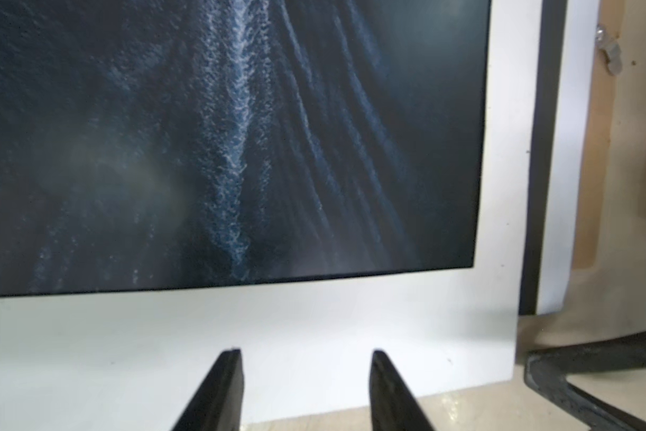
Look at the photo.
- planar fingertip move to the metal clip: 14 centimetres right / 6 centimetres up.
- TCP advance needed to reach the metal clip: 10 centimetres.
